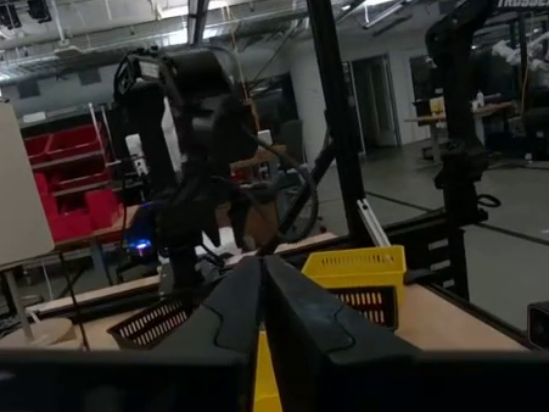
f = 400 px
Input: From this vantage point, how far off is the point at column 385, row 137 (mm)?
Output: 5030
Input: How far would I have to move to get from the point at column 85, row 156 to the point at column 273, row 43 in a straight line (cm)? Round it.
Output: 254
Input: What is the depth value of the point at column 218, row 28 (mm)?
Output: 4479
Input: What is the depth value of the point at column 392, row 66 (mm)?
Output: 4923
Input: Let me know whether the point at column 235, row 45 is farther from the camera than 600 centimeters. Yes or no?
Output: no
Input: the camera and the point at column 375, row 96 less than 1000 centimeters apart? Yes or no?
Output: yes
